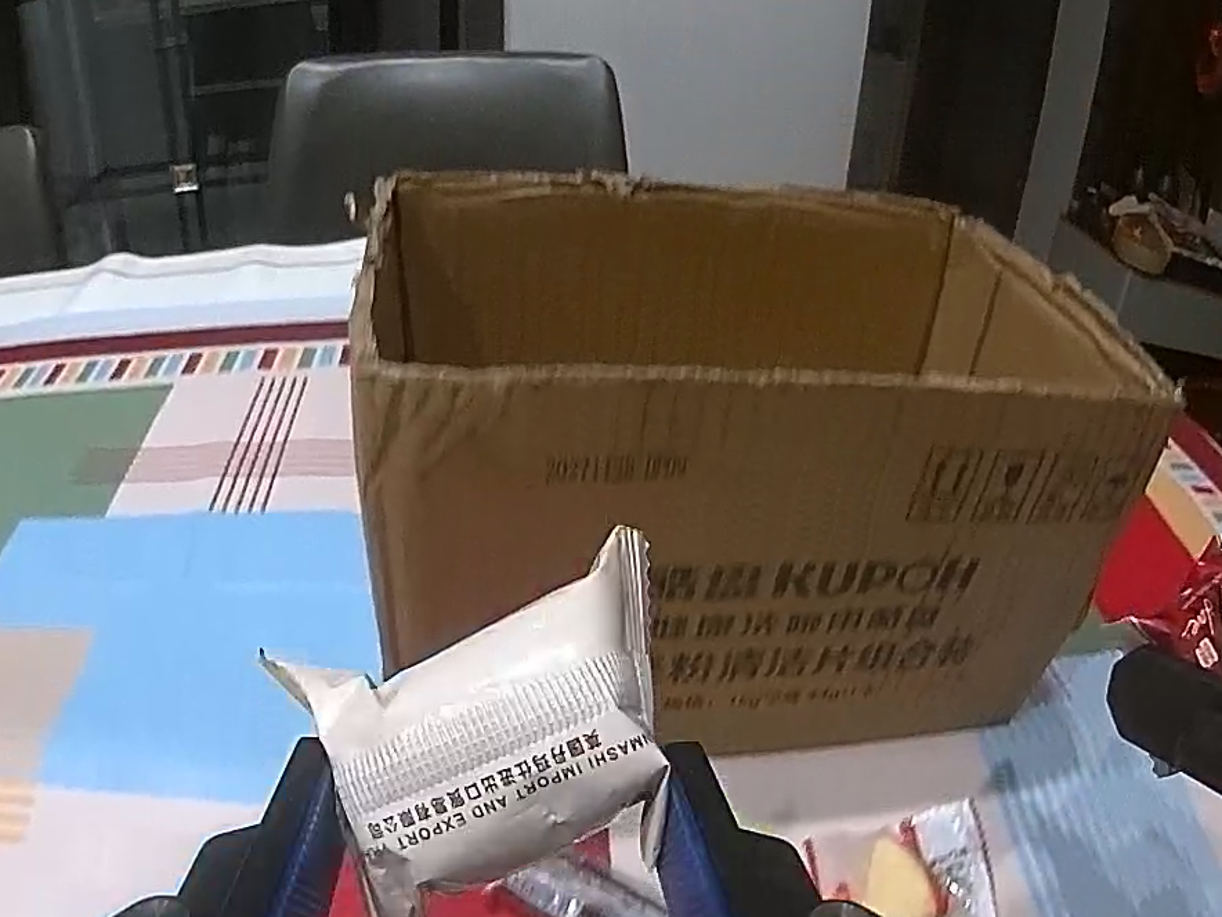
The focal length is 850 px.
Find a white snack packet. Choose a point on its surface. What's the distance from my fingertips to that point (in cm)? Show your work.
Where the fingertips would meet: at (496, 768), depth: about 13.1 cm
White snack packet: at (495, 751), depth: about 10.3 cm
Ahead = object depth - fingertip depth = 10.3 - 13.1 = -2.8 cm
Right of the fingertips: about 0.0 cm
Down from the fingertips: about -0.9 cm
Distance = sqrt(ahead^2 + right^2 + down^2) = sqrt((-2.8)^2 + 0.0^2 + (-0.9)^2) = 2.9 cm
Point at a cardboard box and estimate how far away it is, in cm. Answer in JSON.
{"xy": [879, 446], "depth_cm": 18.7}
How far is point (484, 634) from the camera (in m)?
0.115
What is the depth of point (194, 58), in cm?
124.8
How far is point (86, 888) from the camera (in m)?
0.236
